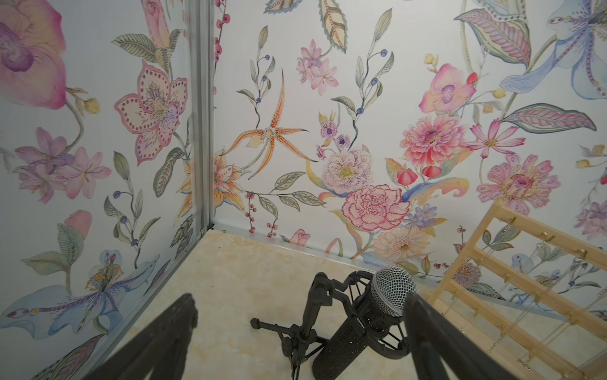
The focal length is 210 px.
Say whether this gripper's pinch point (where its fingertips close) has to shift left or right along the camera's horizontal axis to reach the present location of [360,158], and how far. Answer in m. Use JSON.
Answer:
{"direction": "right", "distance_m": 0.139}

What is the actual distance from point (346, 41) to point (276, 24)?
140 mm

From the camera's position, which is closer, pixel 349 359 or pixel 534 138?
pixel 349 359

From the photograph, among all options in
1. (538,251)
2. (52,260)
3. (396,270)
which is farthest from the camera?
(538,251)

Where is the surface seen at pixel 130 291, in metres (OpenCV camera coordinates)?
(-0.333, 0.195, 0.416)

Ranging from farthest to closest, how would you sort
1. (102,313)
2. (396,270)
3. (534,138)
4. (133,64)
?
(534,138) > (102,313) > (133,64) > (396,270)

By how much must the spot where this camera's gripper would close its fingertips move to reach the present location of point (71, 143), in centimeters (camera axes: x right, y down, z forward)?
(-29.3, -9.9, 17.6)

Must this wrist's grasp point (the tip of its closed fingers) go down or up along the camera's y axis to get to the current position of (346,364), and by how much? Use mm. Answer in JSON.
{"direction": "down", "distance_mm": 189}

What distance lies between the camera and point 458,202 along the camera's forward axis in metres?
0.50

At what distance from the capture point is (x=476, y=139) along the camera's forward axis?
0.44 metres

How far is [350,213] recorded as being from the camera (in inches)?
21.80

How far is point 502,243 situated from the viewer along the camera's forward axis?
524 mm

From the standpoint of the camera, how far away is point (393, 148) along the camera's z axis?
1.551ft

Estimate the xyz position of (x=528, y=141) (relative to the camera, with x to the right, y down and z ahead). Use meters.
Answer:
(0.459, -0.083, 0.427)

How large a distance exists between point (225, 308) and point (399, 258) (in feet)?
1.48

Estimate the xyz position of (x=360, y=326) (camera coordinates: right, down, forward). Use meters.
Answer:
(0.066, 0.146, 0.234)

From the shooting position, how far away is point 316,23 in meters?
0.41

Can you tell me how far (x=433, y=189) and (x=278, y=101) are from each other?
1.314 ft

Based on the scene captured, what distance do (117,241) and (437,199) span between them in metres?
0.66

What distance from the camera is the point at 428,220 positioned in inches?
20.67

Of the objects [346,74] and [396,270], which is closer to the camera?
[396,270]

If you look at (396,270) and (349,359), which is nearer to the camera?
(396,270)

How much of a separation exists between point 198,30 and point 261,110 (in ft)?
0.60

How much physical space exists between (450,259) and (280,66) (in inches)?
24.17

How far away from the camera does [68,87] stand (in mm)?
253

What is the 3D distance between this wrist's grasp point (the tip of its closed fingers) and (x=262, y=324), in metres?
0.34

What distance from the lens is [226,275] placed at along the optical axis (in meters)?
0.47
